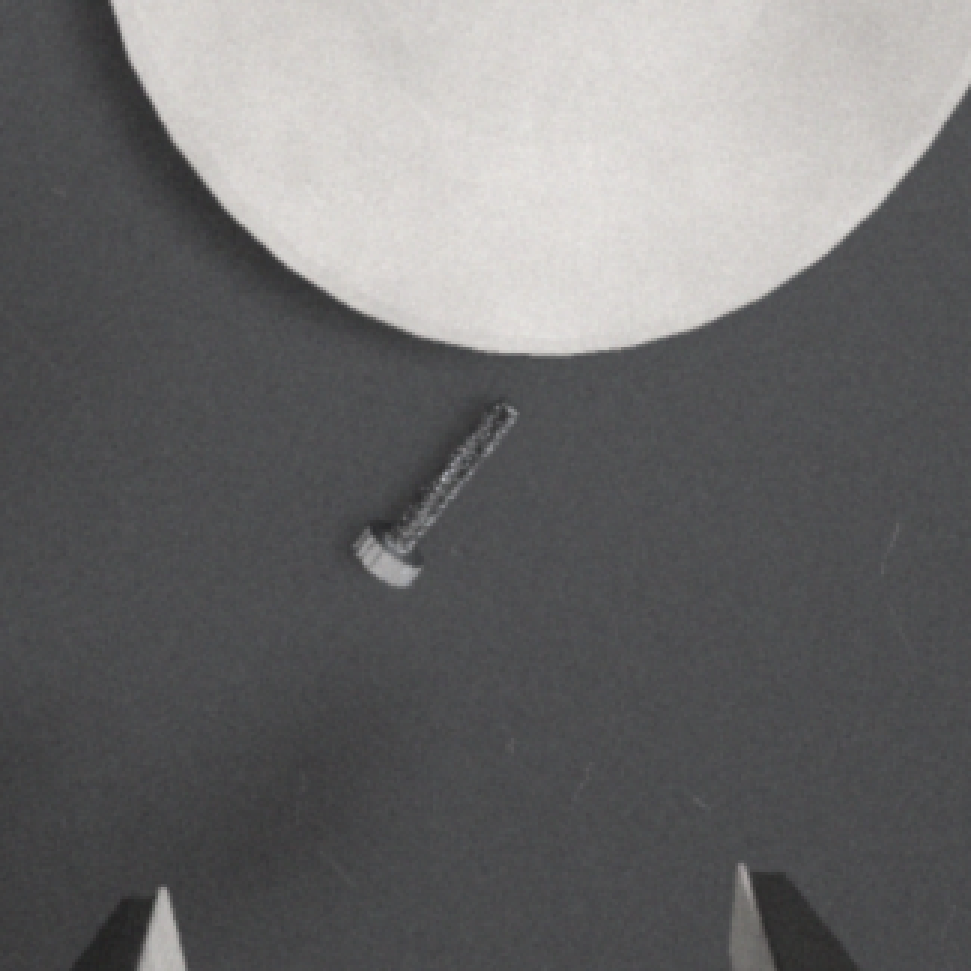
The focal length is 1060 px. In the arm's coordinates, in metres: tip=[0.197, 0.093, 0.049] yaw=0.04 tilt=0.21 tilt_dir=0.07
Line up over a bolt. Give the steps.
Bolt: at (398, 539)
Going straight down, the gripper lands at: (351, 518)
Gap right in the picture ≈ 0.008 m
Gap up in the picture ≈ 0.000 m
Picture right, in the arm's axes = (cos(yaw), sin(yaw)) = (cos(0.04), sin(0.04)) = (0.999, 0.040)
Picture up, in the arm's axes = (-sin(yaw), cos(yaw)) = (-0.040, 0.999)
Move = gap right × picture right + gap up × picture up = 0.008 × (0.999, 0.040) + 0.000 × (-0.040, 0.999) = (0.008, 0.000) m
Goal = tip + move = (0.197, 0.093) + (0.008, 0.000) = (0.205, 0.093) m
Distance to move = √(0.008² + 0.000²) = 0.008 m
Lined up before moving (within 0.02 m)? 0.008 < 0.02, so yes
